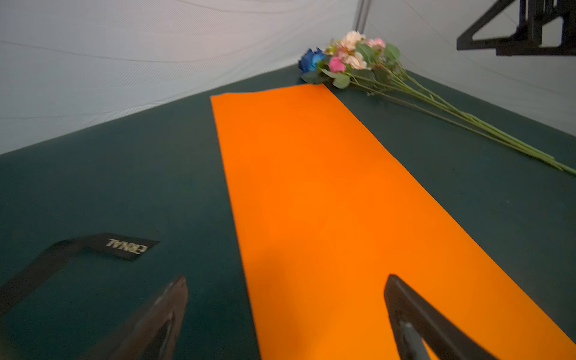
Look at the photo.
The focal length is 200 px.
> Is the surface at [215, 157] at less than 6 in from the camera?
No.
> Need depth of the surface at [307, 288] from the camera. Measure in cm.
22.0 cm.
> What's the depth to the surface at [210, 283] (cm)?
22.1 cm.
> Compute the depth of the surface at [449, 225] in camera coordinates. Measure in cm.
27.2 cm.
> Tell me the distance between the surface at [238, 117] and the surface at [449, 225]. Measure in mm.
395 mm.
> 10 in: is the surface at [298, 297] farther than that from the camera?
No.
